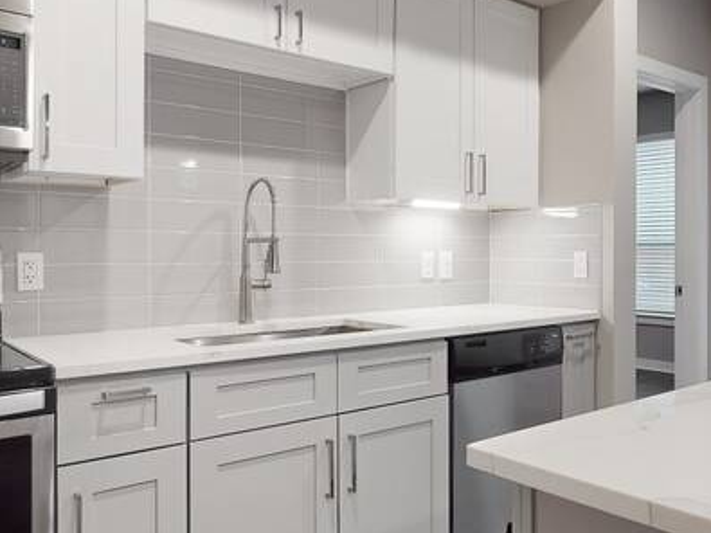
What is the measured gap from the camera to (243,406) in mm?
2054

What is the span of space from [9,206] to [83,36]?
55 cm

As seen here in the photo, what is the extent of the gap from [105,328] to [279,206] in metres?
0.76

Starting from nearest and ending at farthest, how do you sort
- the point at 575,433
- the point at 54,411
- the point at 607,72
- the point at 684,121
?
the point at 575,433 → the point at 54,411 → the point at 607,72 → the point at 684,121

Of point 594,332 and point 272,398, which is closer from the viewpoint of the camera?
point 272,398

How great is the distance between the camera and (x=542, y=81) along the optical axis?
130 inches

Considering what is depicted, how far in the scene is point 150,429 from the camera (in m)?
1.90

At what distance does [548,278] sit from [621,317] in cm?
38

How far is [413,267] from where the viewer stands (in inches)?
126

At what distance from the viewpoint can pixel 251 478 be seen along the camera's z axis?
208cm

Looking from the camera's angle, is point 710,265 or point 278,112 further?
point 710,265

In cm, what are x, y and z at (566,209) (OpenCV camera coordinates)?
(97, -26, 324)

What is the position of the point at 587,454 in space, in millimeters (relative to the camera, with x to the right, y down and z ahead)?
(311, 252, 942)

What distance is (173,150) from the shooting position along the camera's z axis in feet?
8.36

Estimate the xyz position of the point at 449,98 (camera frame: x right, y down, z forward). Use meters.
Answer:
(0.39, -0.70, 2.94)

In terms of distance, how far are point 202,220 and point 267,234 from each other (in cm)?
26

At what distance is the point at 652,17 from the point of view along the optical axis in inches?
143

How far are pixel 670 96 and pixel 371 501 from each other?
14.8 feet

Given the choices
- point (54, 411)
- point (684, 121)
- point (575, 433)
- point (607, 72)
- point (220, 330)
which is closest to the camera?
point (575, 433)

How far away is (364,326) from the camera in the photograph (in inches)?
109

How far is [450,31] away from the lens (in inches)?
116

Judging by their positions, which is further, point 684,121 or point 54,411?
point 684,121

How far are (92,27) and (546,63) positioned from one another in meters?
2.05
